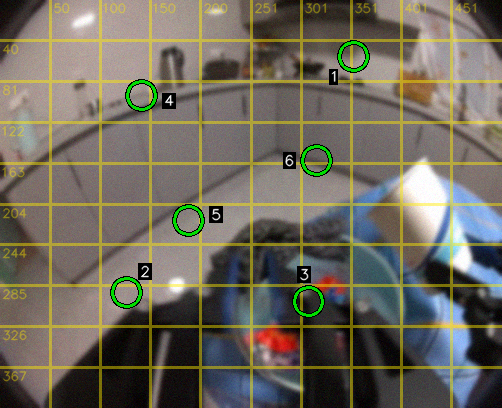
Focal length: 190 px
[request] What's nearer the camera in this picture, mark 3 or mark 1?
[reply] mark 3
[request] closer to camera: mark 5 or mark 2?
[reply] mark 2
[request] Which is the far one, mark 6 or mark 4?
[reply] mark 6
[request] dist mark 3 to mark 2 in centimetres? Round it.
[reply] 104
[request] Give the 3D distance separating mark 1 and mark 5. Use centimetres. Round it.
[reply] 208
